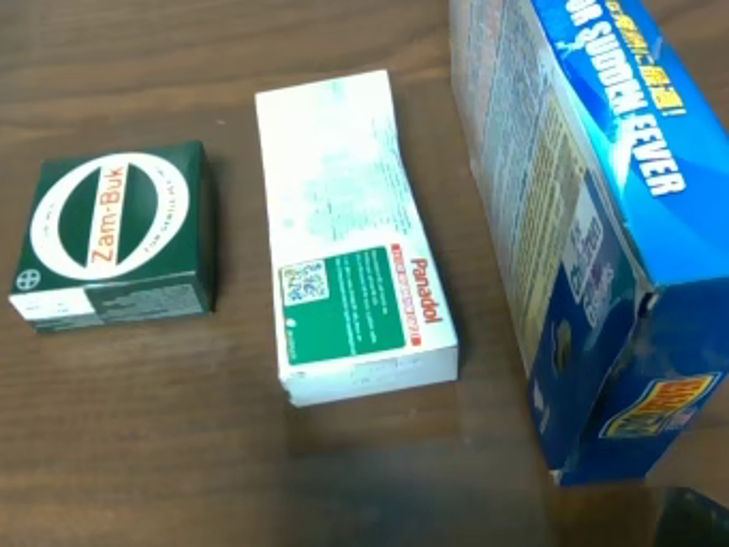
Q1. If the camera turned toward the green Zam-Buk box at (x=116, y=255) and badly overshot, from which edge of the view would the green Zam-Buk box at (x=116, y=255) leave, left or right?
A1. Right.

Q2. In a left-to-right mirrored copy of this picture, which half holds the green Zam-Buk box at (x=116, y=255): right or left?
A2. Right.

